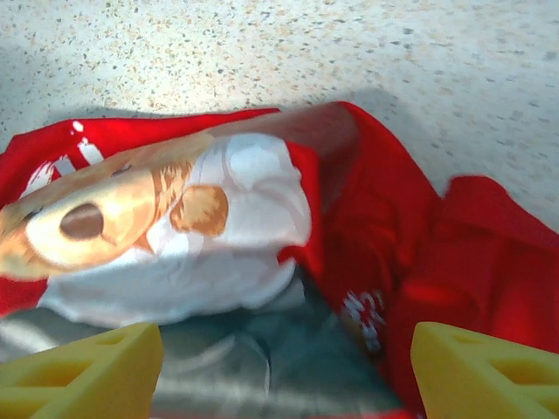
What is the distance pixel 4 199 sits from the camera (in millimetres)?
187

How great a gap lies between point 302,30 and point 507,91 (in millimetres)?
116

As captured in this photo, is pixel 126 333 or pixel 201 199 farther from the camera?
pixel 201 199

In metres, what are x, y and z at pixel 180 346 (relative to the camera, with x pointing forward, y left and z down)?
(0.117, 0.035, 0.046)

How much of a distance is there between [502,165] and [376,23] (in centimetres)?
10.3

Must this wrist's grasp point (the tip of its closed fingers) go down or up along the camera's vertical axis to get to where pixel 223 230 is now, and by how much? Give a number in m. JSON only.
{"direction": "up", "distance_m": 0.027}

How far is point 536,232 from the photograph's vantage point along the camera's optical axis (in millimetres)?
147

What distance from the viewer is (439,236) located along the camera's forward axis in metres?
0.150

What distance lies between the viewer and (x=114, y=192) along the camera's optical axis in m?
0.133

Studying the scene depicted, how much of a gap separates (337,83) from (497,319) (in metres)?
0.140

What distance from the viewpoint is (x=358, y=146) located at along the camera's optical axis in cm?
16.0

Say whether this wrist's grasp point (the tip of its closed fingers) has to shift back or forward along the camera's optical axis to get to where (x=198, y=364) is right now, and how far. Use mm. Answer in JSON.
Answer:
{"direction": "forward", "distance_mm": 22}

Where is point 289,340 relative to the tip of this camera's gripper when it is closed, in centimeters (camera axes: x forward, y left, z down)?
(2.4, -0.2, 0.9)

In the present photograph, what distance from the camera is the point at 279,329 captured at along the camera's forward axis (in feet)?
0.391

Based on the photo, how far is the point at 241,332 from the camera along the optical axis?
4.66 inches

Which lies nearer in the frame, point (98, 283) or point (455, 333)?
point (455, 333)

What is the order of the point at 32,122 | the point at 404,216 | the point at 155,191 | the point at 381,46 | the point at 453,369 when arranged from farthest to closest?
1. the point at 32,122
2. the point at 381,46
3. the point at 404,216
4. the point at 155,191
5. the point at 453,369

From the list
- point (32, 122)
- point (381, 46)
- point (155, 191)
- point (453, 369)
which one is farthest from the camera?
point (32, 122)

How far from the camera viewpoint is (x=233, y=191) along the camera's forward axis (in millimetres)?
138

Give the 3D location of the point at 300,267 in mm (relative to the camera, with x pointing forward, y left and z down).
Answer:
(149, -9, 24)

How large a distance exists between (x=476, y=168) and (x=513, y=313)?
3.00 inches

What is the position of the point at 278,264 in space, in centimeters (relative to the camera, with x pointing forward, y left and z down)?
(15.8, 0.1, 2.4)

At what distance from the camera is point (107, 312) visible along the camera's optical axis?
124mm

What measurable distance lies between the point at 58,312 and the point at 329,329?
0.099m

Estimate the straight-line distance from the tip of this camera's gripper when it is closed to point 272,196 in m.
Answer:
0.064

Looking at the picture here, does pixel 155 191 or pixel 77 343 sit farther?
pixel 155 191

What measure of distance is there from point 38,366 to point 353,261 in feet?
0.419
